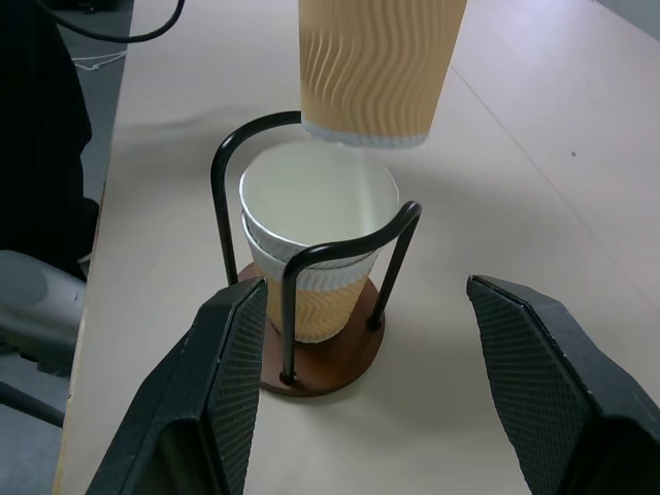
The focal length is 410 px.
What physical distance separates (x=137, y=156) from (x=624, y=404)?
36.3 cm

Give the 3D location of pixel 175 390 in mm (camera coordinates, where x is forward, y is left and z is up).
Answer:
(63, 23, -22)

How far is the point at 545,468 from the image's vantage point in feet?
0.23

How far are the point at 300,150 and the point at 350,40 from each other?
0.216 feet

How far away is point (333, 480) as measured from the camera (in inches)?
8.37

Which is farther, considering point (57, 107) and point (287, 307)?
point (57, 107)

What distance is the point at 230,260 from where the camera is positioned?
0.21 metres

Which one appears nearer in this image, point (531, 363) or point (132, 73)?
point (531, 363)

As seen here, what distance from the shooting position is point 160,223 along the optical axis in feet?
1.00

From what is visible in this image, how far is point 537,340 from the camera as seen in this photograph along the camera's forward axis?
72 millimetres

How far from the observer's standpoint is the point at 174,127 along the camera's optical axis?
0.37 m

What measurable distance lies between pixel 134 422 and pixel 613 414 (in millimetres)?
70

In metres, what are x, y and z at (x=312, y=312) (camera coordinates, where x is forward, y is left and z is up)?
(0.202, 0.006, -0.032)

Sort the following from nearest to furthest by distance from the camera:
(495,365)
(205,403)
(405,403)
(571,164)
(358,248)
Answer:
(205,403)
(495,365)
(358,248)
(405,403)
(571,164)

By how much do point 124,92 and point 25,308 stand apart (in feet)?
0.75

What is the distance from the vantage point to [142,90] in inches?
15.58

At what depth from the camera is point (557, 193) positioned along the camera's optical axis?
0.37 metres
